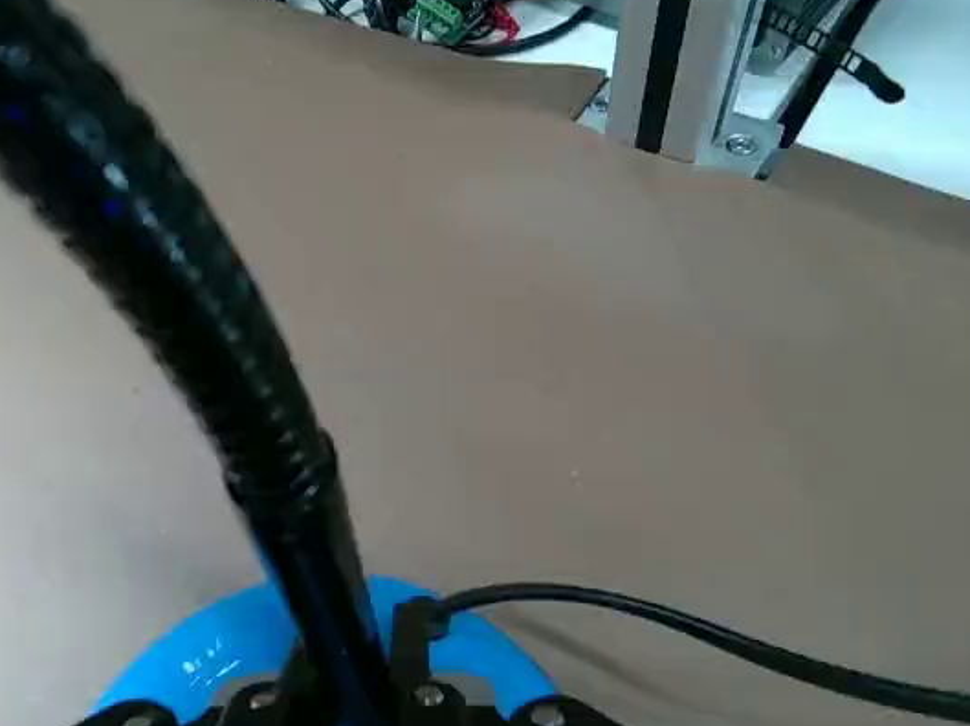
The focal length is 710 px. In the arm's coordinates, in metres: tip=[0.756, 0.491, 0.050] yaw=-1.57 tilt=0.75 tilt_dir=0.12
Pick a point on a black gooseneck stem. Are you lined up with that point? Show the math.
Black gooseneck stem: at (213, 420)
Going straight down, the gripper lands at: (370, 634)
Offset right in the image ~ 0.003 m
Offset up in the image ~ -0.013 m, ignoring height (the point only appears above the landing spot because of the viewpoint)
Image right, in the arm's axes = (cos(yaw), sin(yaw)) = (cos(-1.57), sin(-1.57)) = (0.001, -1.000)
Image up, in the arm's axes = (-sin(yaw), cos(yaw)) = (1.000, 0.001)
Move = offset right * image right + offset up * image up = 0.003 * (0.001, -1.000) + (-0.013) * (1.000, 0.001) = (-0.013, -0.003) m
Goal = tip + move = (0.756, 0.491) + (-0.013, -0.003) = (0.743, 0.488) m
Length of the move = sqrt((-0.013)**2 + (-0.003)**2) = 0.013 m
Lined up (within 0.02 m)? 0.013 < 0.02, so yes
